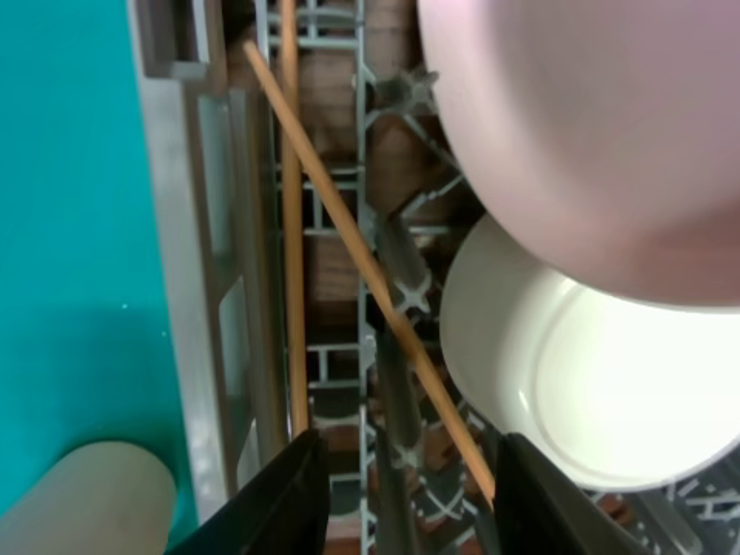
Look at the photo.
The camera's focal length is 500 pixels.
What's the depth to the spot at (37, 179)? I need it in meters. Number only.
0.210
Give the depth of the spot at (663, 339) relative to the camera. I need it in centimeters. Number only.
14.0
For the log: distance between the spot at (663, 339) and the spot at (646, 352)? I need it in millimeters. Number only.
6
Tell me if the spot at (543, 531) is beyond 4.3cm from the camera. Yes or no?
Yes
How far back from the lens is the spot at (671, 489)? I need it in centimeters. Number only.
26.4
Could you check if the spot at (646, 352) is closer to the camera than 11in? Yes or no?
Yes
